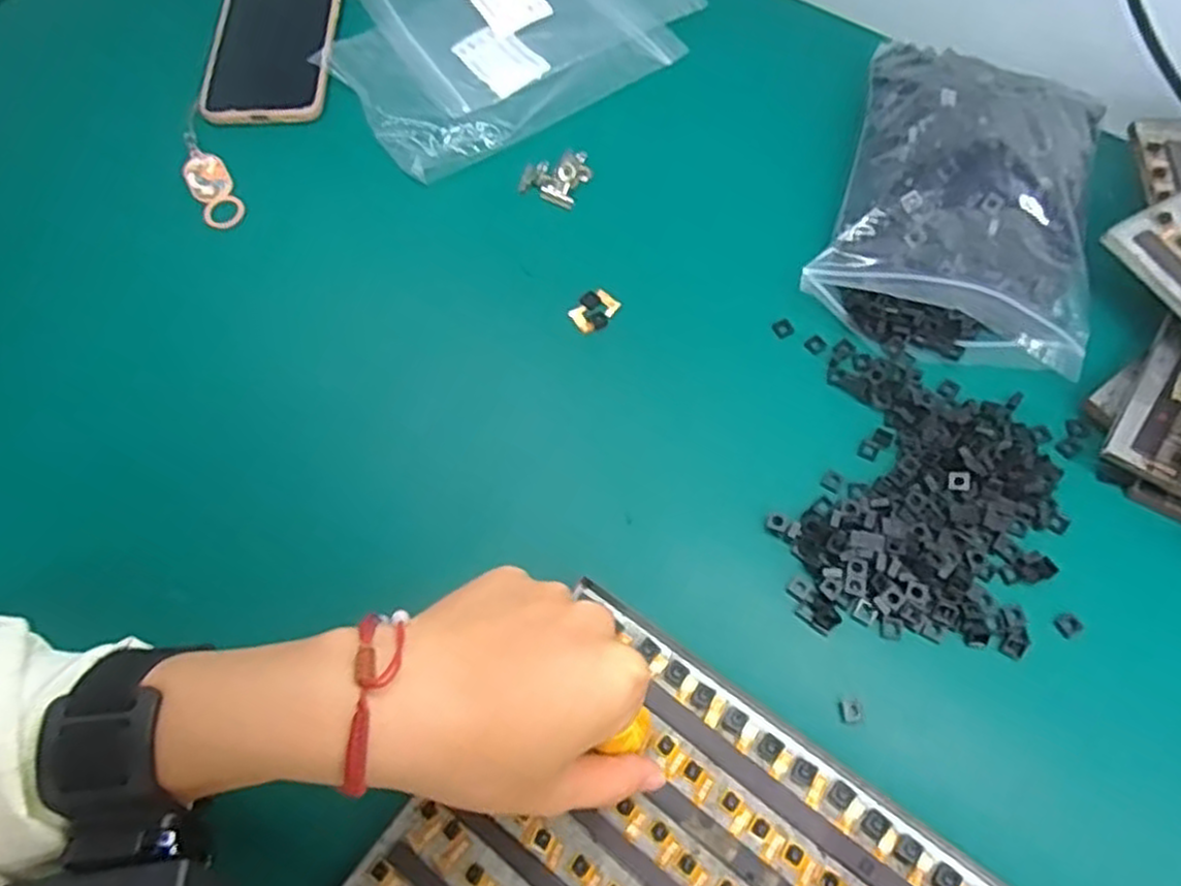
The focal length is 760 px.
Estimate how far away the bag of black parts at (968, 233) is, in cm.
40.2
